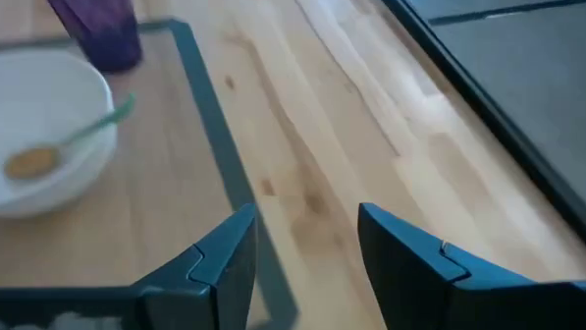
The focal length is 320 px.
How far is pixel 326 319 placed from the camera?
0.256 metres

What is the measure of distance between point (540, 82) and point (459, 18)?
61.8 cm

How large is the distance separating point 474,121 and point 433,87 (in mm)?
65

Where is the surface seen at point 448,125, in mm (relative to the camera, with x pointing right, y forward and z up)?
(184, 382, 47)

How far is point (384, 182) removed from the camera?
0.331 metres

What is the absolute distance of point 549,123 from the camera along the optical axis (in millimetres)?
1646

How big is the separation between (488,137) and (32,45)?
0.553 meters

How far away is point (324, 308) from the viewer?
260mm

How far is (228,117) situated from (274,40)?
144 millimetres

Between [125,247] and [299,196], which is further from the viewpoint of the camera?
[299,196]

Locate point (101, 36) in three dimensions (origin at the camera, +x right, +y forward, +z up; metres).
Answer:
(-0.196, 0.319, 0.131)

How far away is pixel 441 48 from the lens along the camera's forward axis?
434 mm

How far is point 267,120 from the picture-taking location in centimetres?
35.5

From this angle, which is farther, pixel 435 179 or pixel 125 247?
pixel 435 179

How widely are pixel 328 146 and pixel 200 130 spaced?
0.137 meters

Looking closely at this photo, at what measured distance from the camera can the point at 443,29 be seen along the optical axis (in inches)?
76.72

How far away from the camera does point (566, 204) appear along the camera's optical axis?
329 mm

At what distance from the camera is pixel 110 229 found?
0.272 m

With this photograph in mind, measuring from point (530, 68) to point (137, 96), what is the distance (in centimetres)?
220.2

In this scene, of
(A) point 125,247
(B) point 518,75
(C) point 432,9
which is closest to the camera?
(A) point 125,247

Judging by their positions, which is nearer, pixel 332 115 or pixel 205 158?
pixel 205 158

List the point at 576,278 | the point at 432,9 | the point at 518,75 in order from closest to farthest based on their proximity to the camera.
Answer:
1. the point at 576,278
2. the point at 518,75
3. the point at 432,9

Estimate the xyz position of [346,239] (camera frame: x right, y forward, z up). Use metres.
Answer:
(0.049, 0.294, -0.068)
